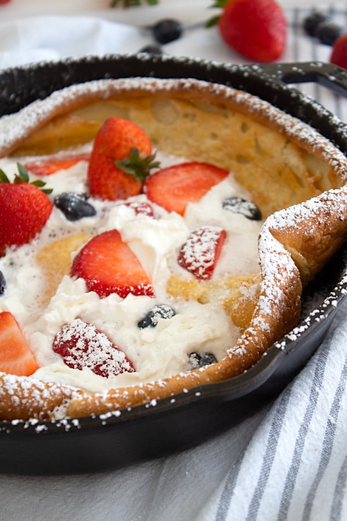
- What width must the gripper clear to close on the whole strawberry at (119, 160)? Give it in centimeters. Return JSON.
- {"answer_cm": 2.6}
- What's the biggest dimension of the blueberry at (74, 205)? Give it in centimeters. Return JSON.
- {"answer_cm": 1.7}
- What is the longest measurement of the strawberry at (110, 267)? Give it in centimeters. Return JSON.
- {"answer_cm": 3.0}
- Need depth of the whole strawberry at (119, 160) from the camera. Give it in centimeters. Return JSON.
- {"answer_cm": 38.6}
